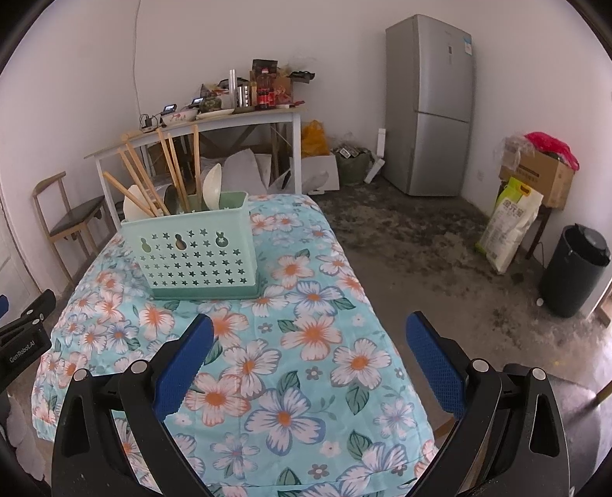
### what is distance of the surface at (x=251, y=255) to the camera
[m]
The surface at (x=251, y=255) sits about 0.308 metres away.

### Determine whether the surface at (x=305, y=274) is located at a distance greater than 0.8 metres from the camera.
no

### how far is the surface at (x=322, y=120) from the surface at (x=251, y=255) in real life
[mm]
Around 1988 millimetres.

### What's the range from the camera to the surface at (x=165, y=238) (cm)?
26.9 centimetres or so.

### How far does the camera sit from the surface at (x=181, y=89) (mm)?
Somewhere near 1631 millimetres.

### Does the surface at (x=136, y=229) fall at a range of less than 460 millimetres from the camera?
yes

